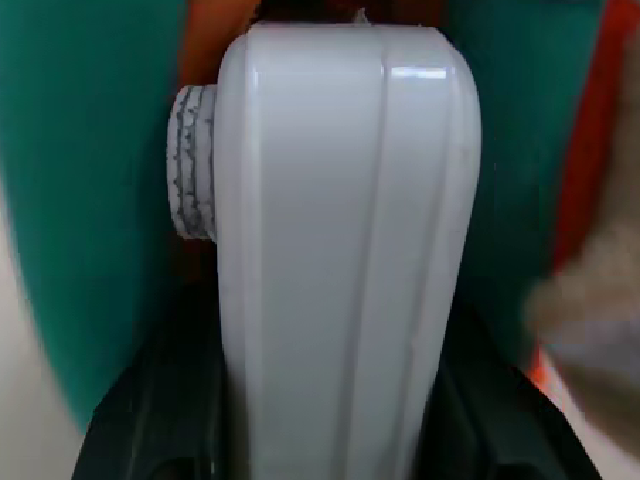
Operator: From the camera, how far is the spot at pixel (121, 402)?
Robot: 2 inches
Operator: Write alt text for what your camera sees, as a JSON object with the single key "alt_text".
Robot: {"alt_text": "Close-up of a glossy white plastic object with a ridged round part on its left side, between dark gripper jaws, with blurry green and red behind it."}
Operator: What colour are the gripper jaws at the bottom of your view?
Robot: Black
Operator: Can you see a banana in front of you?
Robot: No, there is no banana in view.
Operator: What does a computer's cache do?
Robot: A cache keeps recently or often used data close at hand so the computer can get to it faster.
